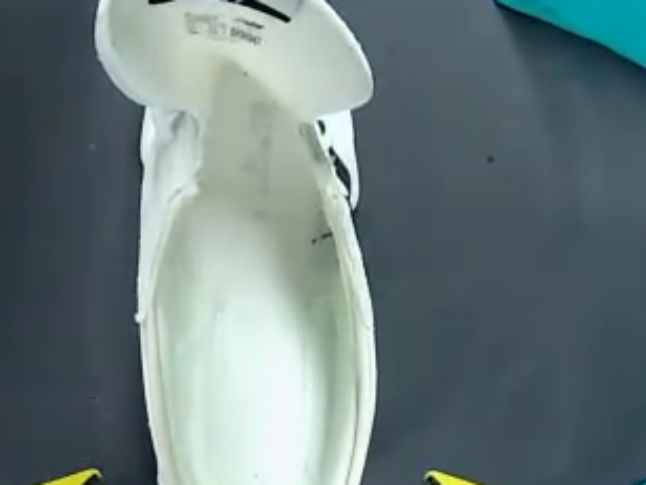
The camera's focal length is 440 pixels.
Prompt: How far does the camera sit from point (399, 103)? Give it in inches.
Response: I'd estimate 10.8 inches.

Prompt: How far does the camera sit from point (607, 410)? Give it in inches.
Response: I'd estimate 10.3 inches.

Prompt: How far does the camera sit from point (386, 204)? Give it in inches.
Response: I'd estimate 10.0 inches.

